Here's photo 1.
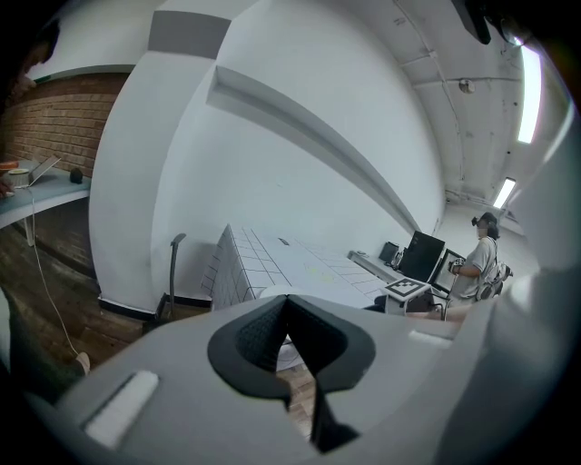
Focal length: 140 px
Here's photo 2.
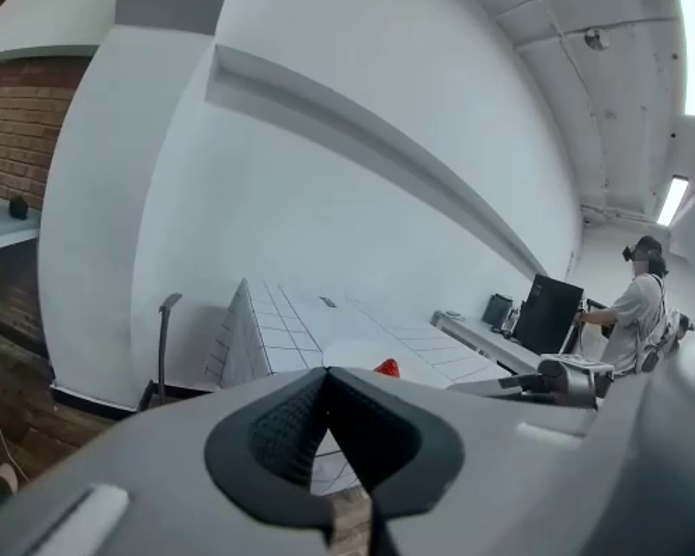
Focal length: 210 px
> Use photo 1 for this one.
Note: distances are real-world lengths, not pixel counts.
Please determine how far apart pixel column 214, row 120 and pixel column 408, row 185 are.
69.2 inches.
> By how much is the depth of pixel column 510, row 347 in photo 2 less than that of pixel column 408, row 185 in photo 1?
6.7 inches.
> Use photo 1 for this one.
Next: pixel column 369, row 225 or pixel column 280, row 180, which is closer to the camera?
Pixel column 280, row 180.
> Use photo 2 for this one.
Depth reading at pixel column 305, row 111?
23.4 inches.
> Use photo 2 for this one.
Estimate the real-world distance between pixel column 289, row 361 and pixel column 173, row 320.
23.4 inches.
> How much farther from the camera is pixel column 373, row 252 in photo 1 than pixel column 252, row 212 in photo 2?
29.4 inches.
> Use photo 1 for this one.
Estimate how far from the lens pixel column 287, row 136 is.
25.3 inches.
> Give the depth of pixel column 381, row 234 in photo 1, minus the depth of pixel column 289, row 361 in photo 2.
40.6 inches.
